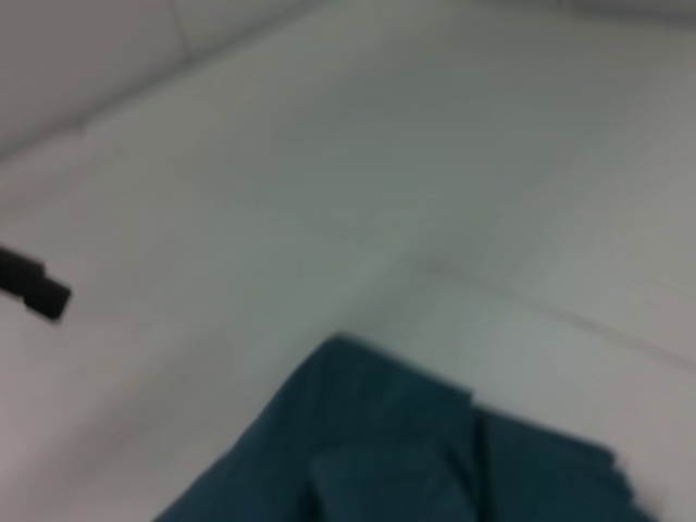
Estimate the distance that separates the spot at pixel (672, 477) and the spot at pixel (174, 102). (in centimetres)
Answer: 77.8 cm
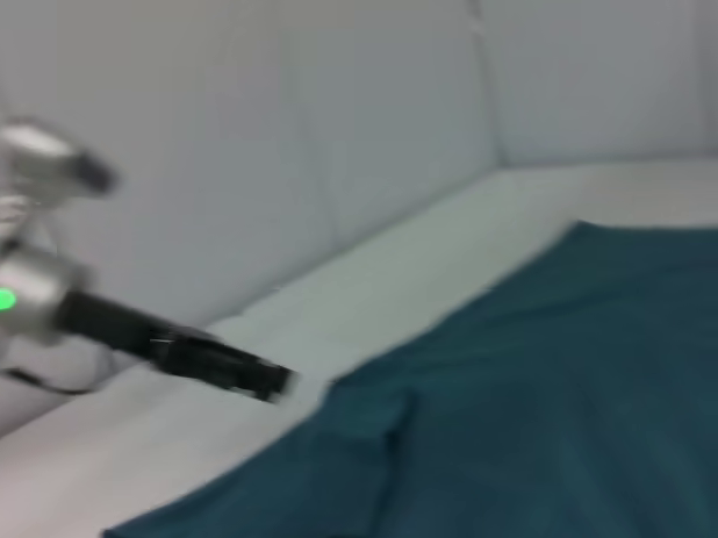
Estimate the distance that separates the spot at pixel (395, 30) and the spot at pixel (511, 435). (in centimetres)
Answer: 72.6 cm
